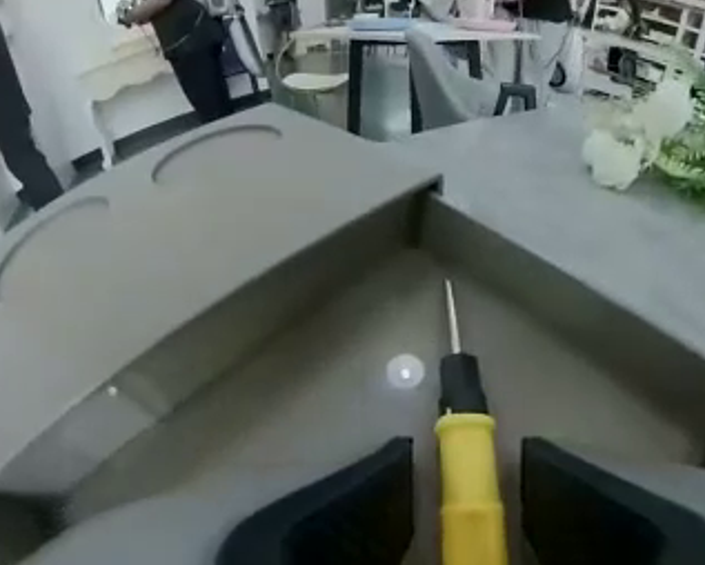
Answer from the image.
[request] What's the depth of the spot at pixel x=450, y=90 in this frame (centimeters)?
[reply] It's roughly 56.7 cm from the lens.
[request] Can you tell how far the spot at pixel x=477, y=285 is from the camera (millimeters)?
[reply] Looks like 158 mm.
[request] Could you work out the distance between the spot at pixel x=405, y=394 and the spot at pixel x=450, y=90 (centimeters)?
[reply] ~61.9 cm
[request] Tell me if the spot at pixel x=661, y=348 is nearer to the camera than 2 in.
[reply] No
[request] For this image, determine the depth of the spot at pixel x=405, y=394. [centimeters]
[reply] Looks like 13.1 cm.
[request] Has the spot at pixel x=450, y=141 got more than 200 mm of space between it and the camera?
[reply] Yes
